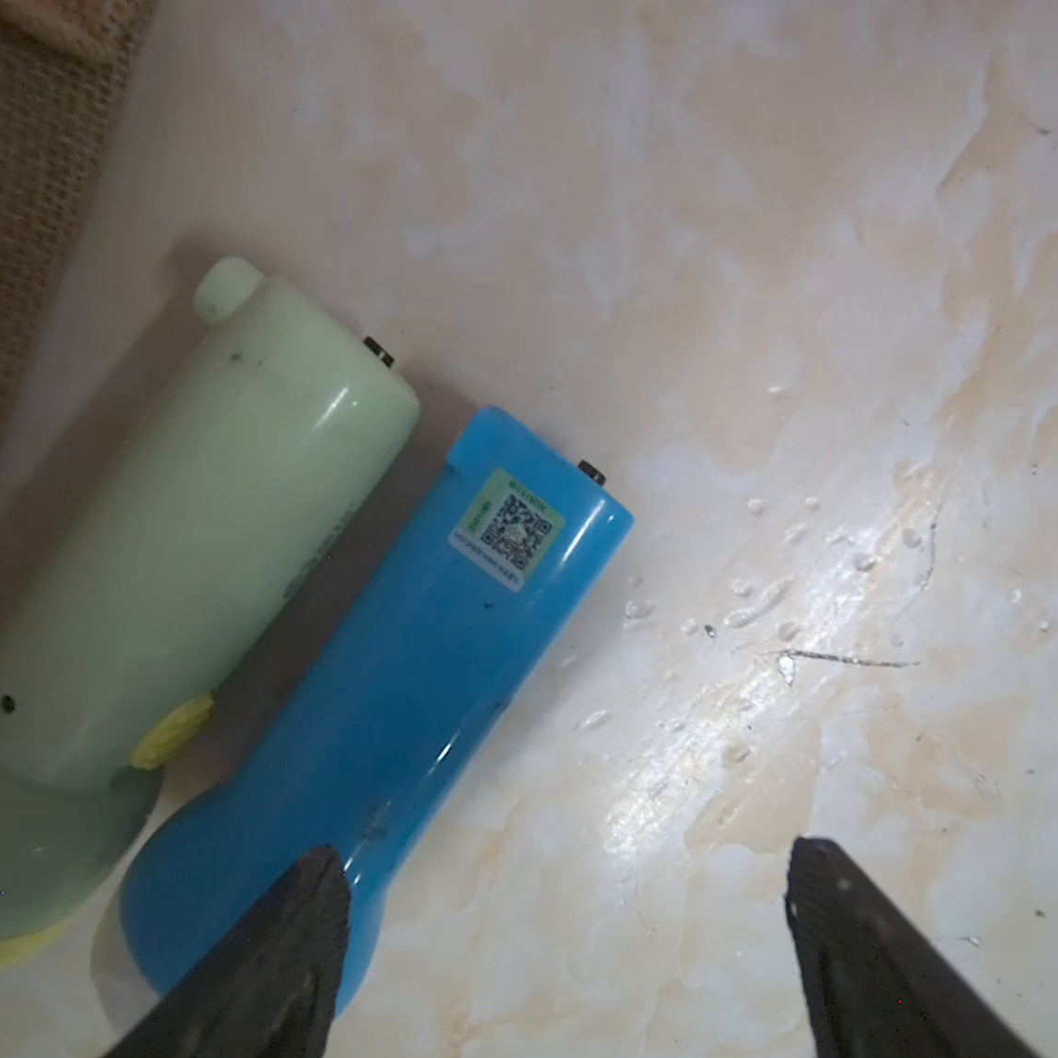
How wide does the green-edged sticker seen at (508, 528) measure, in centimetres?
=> roughly 1.5 centimetres
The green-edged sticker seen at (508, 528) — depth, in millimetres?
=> roughly 107 millimetres
